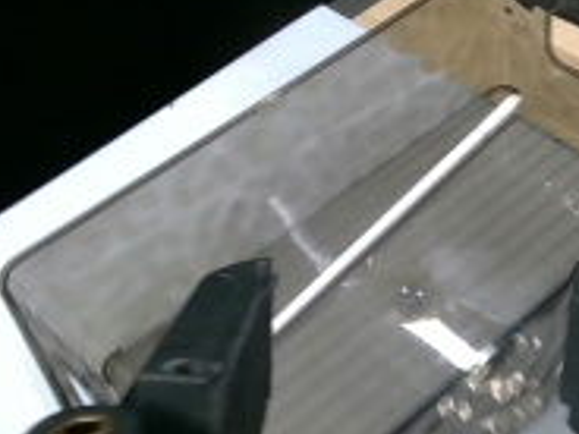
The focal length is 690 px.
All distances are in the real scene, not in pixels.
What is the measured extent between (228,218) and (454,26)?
0.143 meters

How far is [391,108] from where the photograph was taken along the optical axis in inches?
13.28

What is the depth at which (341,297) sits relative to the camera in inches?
12.06

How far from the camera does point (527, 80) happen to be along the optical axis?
0.347 metres

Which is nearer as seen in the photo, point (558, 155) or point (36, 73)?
point (558, 155)

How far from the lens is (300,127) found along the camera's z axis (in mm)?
312

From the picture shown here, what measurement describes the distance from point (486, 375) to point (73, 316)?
0.178 m

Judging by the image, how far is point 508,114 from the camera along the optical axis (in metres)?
0.344

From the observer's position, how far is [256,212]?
32.3 cm

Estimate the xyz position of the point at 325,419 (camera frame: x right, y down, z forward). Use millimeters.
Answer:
(15, 81, 270)

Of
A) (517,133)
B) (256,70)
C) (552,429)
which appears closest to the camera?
(552,429)

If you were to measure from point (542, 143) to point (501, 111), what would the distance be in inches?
1.08

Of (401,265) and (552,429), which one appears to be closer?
(552,429)

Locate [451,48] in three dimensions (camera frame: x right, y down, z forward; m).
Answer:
(0.081, -0.083, 0.339)

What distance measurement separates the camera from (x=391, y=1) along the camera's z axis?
18.79 inches

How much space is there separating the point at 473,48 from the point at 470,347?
160 millimetres

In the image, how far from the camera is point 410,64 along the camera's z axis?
1.079ft

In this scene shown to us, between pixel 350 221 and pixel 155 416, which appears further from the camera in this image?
pixel 350 221

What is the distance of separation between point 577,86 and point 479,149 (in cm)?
5.4

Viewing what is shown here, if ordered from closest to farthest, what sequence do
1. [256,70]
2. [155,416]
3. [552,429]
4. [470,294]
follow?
[155,416] → [552,429] → [470,294] → [256,70]

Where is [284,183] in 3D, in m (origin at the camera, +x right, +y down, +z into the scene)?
(-0.001, -0.015, 0.324)

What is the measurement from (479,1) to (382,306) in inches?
6.12

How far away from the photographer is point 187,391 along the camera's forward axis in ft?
0.227
